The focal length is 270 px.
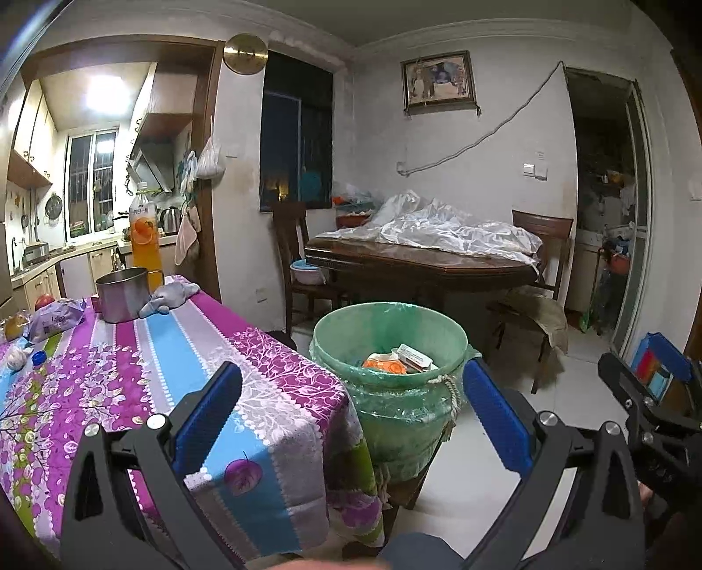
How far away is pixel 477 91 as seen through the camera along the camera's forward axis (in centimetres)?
141.2

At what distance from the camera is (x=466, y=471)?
804mm

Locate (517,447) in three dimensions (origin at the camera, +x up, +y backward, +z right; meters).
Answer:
(-0.051, -0.063, 0.052)

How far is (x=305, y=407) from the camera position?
257 mm

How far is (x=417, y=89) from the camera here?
1.665 meters

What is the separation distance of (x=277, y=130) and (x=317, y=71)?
846 millimetres

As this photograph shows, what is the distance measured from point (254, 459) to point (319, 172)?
90.78 inches

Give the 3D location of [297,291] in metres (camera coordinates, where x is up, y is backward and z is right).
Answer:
(-0.016, -1.746, -0.371)

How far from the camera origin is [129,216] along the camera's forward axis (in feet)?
1.649

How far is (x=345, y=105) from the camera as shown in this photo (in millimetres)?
2093

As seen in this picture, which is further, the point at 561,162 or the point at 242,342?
the point at 561,162

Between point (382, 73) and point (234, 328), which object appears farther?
point (382, 73)

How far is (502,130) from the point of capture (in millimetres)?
1413

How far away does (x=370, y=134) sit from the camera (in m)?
2.092

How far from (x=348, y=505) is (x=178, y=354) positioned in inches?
13.62

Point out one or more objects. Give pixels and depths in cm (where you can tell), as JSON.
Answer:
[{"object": "steel pot", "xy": [123, 294], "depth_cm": 39.5}, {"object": "green bin", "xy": [393, 390], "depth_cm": 29.8}, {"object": "snack bag", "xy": [55, 322]}, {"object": "grey rag", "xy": [171, 296], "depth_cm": 47.9}, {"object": "blue cap", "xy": [38, 358]}, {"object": "orange drink bottle", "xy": [145, 228], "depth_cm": 52.9}]

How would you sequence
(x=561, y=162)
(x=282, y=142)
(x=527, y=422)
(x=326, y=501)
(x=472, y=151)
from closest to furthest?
1. (x=527, y=422)
2. (x=326, y=501)
3. (x=561, y=162)
4. (x=472, y=151)
5. (x=282, y=142)

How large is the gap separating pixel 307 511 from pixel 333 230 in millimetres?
2232
